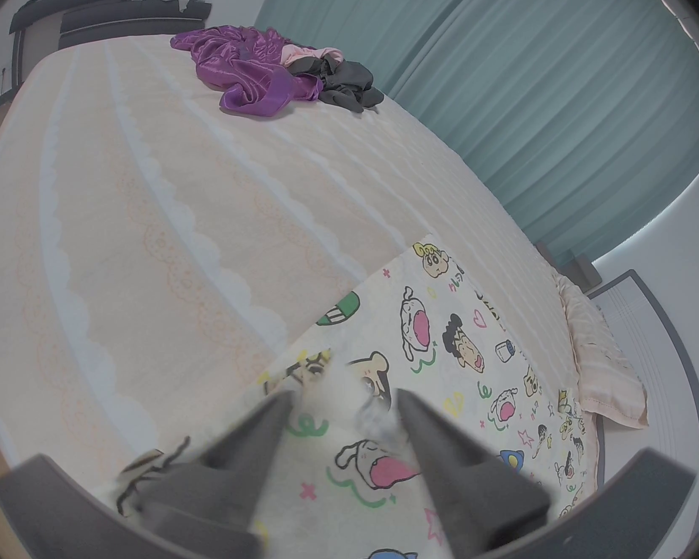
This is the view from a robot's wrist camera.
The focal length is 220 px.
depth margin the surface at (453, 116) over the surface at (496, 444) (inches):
36.7
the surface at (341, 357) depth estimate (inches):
4.6
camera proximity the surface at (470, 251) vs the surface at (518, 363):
surface at (518, 363)
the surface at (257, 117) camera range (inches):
8.3
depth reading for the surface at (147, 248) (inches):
3.5
